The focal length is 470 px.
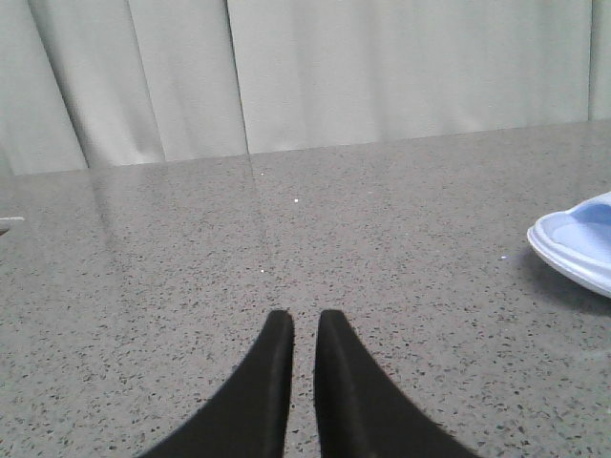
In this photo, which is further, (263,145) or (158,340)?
(263,145)

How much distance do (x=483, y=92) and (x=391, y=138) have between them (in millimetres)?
125

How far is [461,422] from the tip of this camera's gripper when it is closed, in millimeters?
121

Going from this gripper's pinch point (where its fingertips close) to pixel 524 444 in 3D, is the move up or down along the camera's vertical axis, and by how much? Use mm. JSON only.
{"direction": "down", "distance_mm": 59}

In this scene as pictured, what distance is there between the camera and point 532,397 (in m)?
0.21

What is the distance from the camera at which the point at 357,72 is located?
1.962 ft

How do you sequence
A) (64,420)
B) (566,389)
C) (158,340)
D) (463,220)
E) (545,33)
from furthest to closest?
(545,33) → (463,220) → (158,340) → (64,420) → (566,389)

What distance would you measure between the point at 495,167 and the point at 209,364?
35.6 centimetres

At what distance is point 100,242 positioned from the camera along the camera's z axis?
1.399 ft

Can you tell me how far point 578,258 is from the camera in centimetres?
24.6

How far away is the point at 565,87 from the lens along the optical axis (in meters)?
0.58

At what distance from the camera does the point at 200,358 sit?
25.9 cm

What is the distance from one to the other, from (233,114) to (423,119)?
0.25 metres

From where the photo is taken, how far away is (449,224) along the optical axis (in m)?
0.37

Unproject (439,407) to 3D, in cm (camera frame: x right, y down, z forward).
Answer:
(5.9, 8.7, 20.8)

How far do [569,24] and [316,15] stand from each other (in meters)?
0.30

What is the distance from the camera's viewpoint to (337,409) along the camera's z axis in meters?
0.08

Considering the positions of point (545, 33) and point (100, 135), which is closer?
point (545, 33)

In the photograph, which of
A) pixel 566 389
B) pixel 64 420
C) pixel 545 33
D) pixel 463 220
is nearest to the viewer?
pixel 566 389

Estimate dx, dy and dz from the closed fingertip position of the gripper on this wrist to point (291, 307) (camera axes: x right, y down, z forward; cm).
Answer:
(-0.9, 2.8, 17.6)

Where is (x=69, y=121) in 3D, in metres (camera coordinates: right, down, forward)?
(-0.333, -0.124, 0.666)

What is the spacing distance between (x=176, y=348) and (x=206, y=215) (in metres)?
0.20

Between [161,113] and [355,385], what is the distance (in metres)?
0.62

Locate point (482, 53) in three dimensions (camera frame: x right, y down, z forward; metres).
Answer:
(0.215, -0.190, 0.579)

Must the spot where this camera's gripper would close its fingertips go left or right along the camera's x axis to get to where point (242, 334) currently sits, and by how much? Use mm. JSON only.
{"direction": "left", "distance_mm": 36}

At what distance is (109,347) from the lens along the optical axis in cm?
27.9

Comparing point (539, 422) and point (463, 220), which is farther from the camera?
point (463, 220)
